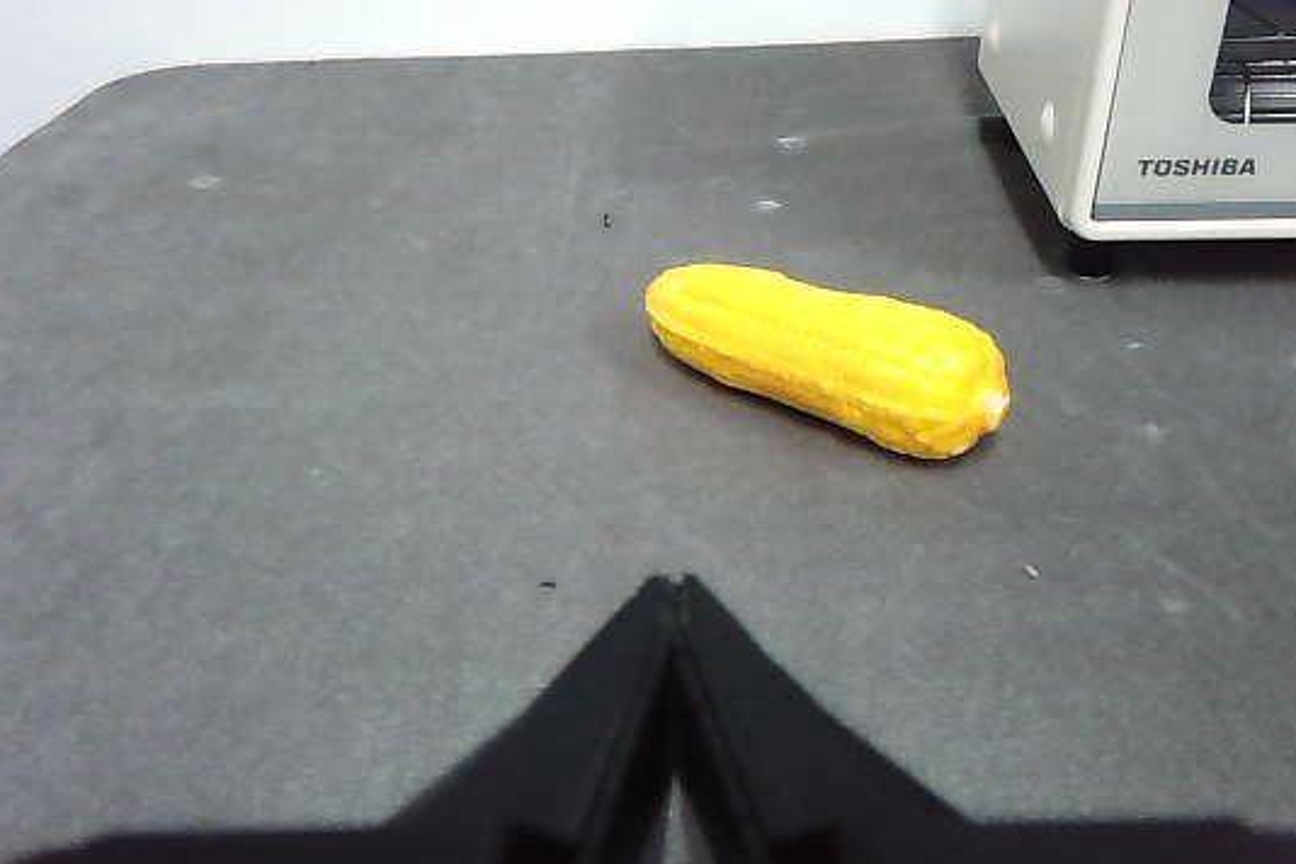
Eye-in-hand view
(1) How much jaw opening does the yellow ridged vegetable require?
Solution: 0.041 m
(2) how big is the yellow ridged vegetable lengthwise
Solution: 0.129 m
